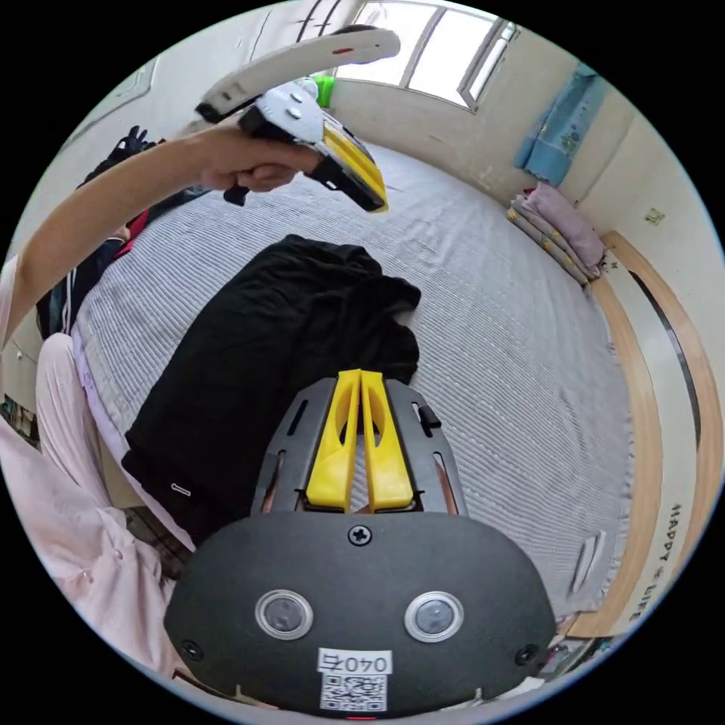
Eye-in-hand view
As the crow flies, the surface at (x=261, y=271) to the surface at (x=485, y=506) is 51 cm.
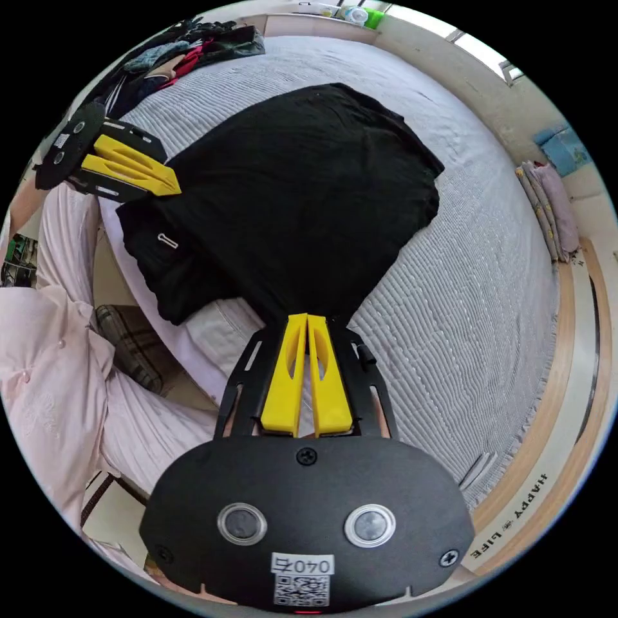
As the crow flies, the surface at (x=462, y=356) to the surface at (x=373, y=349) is 18 cm.
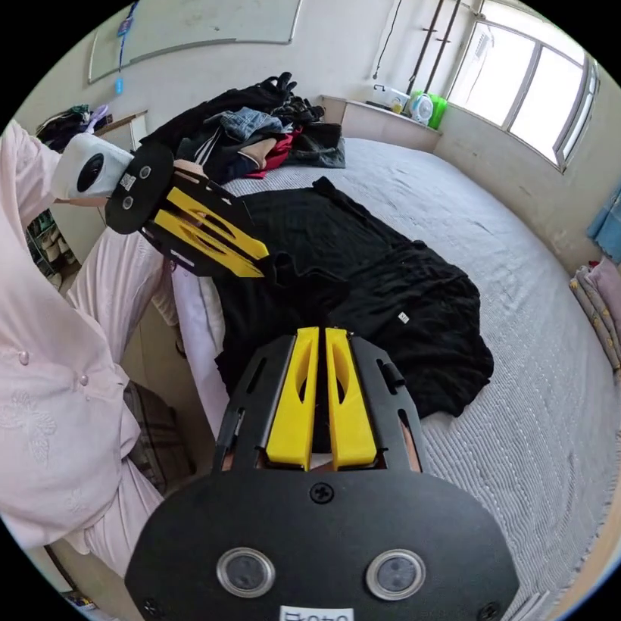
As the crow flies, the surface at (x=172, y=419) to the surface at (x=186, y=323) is 46 cm.
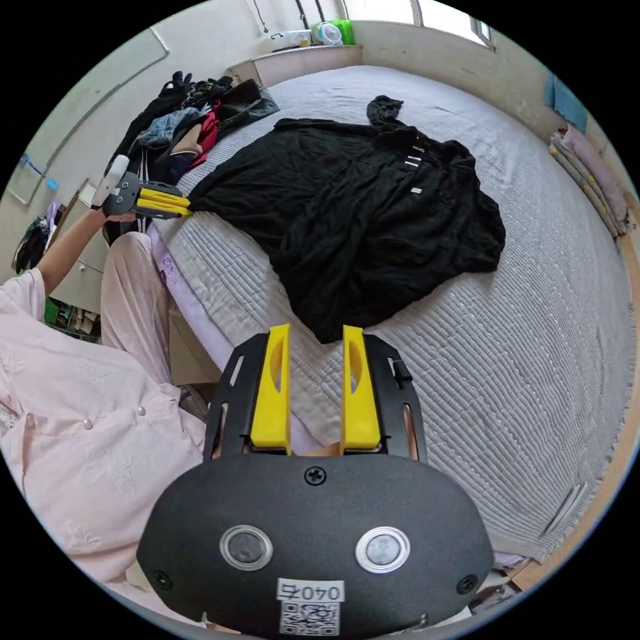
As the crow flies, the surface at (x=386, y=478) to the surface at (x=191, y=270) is 37 cm.
